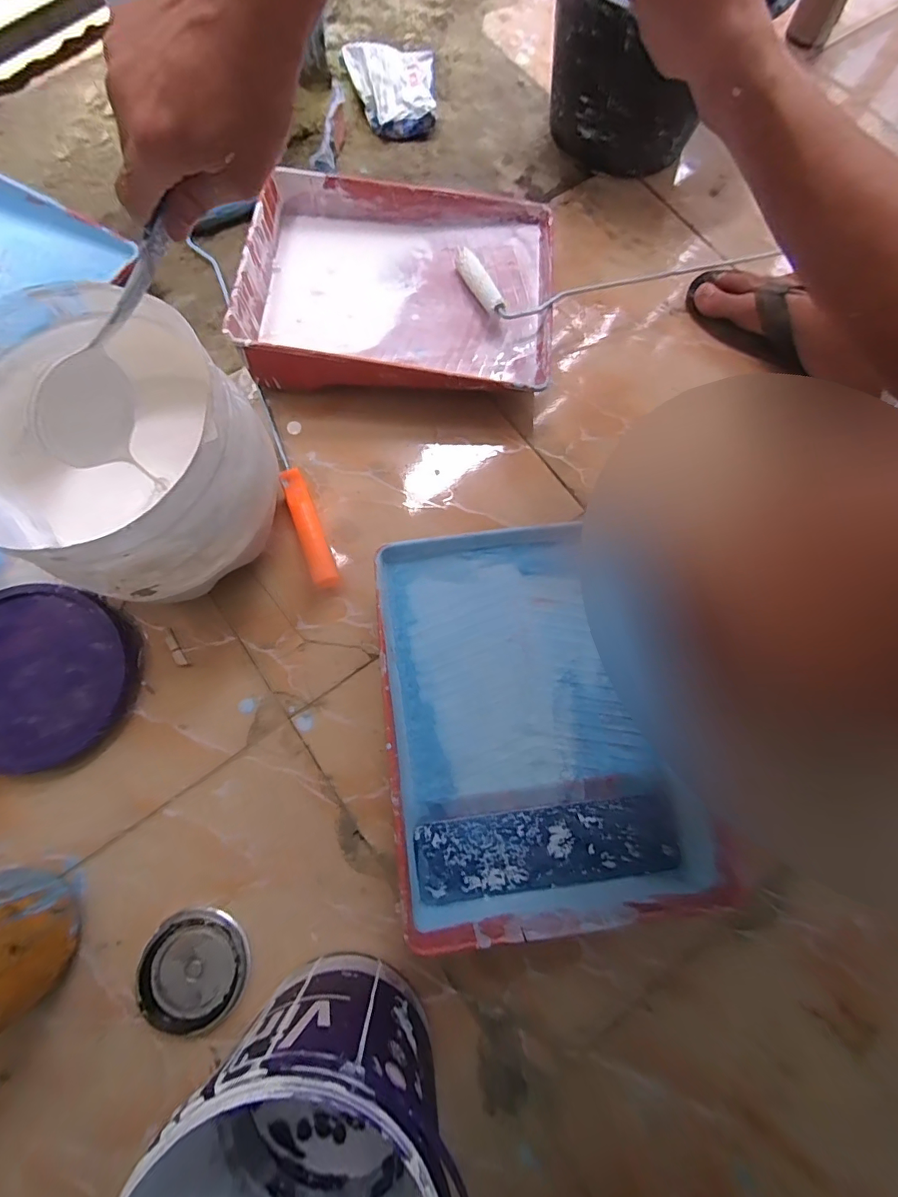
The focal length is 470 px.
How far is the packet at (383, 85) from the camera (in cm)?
71.3
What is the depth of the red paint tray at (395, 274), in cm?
58.6
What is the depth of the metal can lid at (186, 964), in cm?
42.9
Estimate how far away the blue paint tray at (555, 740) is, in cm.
46.4
